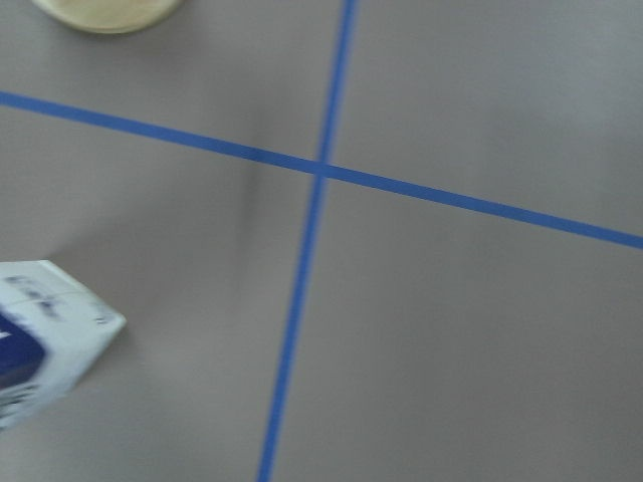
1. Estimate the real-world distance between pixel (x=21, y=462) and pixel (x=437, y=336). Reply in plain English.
32.0 centimeters or so.
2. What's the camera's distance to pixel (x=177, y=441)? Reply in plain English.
Looks like 34.6 centimeters.
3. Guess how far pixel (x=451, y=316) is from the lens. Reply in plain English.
About 36.8 centimeters from the camera.
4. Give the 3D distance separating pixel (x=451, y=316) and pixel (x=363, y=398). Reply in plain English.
About 9.4 centimeters apart.
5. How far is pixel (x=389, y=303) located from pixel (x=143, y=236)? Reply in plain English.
About 19.2 centimeters, straight-line.
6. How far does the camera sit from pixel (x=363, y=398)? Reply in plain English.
Maybe 36.0 centimeters.
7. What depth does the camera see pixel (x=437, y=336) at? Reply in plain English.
Estimated at 36.6 centimeters.
